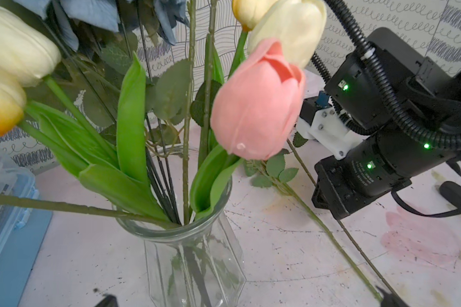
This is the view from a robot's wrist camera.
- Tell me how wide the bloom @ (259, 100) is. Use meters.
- About 0.039 meters.
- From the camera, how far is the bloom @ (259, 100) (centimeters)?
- About 9.1 centimeters.
